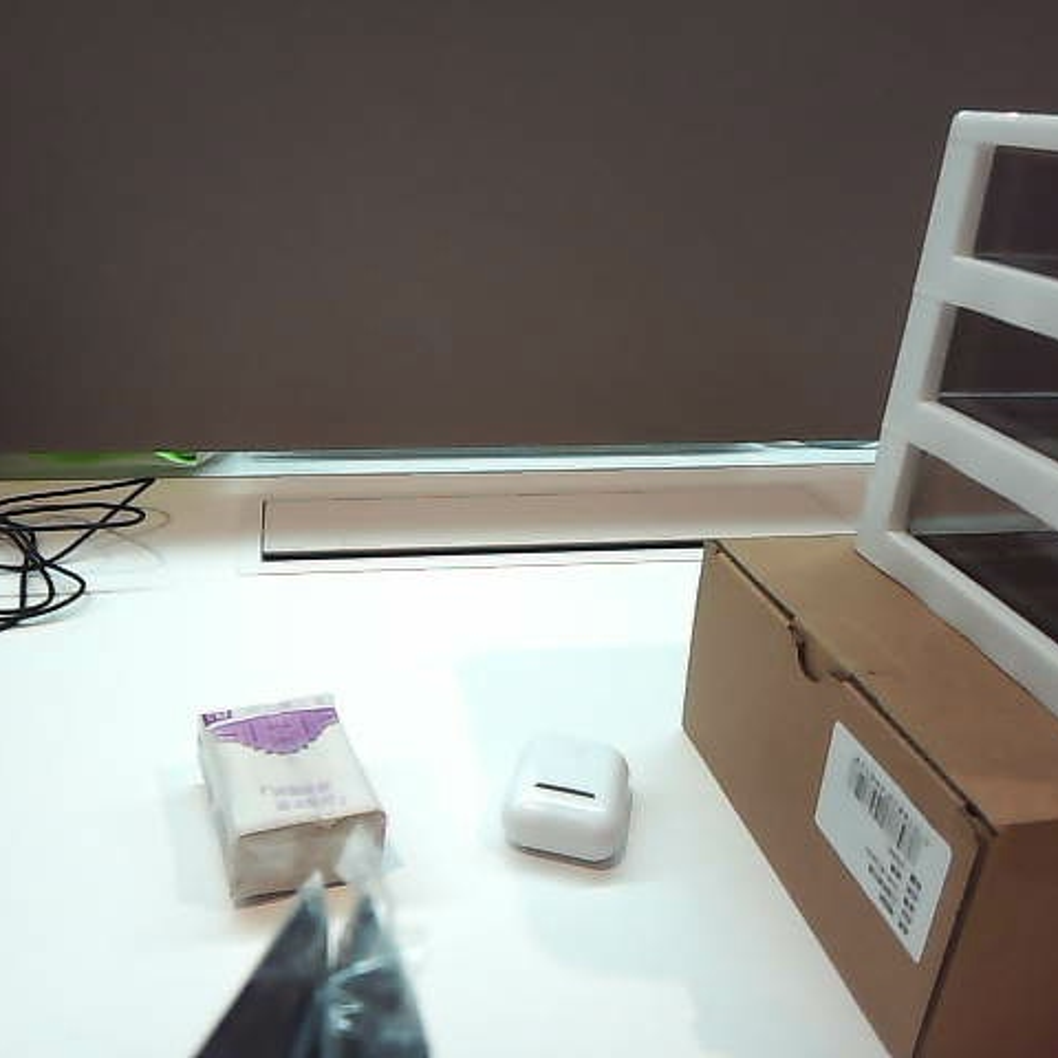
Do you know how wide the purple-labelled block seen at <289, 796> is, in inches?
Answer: 2.1 inches
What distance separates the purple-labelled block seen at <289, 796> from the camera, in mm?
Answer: 338 millimetres
